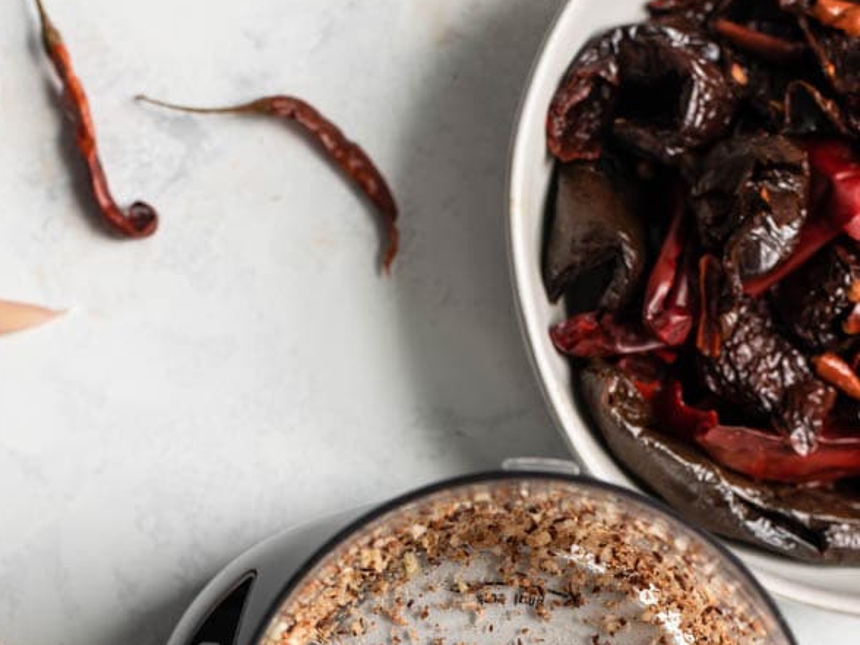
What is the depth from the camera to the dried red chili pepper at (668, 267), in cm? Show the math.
Opposite edges: (678, 204), (677, 347)
True span across the line of sight: about 3.4 cm
Span in pixels = sqrt((678 - 677)^2 + (347 - 204)^2) = 143 px
Focal length: about 3140 px
Depth = focal length * true span / span in pixels = 3140 * 3.4 / 143 = 74.7 cm
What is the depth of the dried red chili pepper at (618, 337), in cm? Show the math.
Opposite edges: (553, 346), (673, 346)
True span across the line of sight: about 2.9 cm
Span in pixels = 673 - 553 = 120 px
Depth = focal length * true span / span in pixels = 3140 * 2.9 / 120 = 75.9 cm
